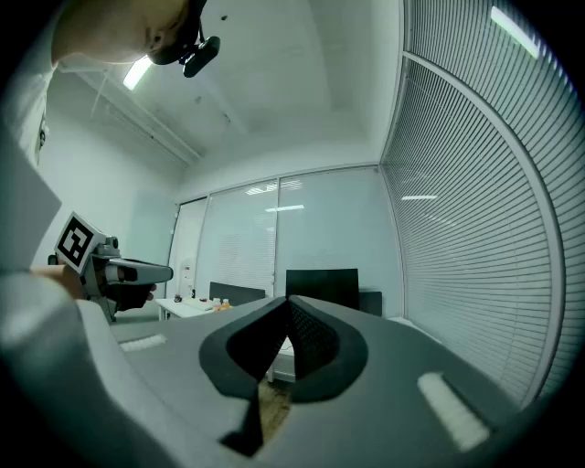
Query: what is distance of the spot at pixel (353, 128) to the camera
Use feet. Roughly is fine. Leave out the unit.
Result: 5
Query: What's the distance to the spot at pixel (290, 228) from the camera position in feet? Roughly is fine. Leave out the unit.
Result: 5
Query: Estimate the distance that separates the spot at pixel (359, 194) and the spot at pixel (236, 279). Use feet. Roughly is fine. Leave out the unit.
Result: 5
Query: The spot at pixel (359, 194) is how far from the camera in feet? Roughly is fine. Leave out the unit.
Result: 4
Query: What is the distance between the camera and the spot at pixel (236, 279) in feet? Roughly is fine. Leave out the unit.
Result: 5
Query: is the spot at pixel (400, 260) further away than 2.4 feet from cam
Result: Yes
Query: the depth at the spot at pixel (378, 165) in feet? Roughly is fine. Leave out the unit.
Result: 4
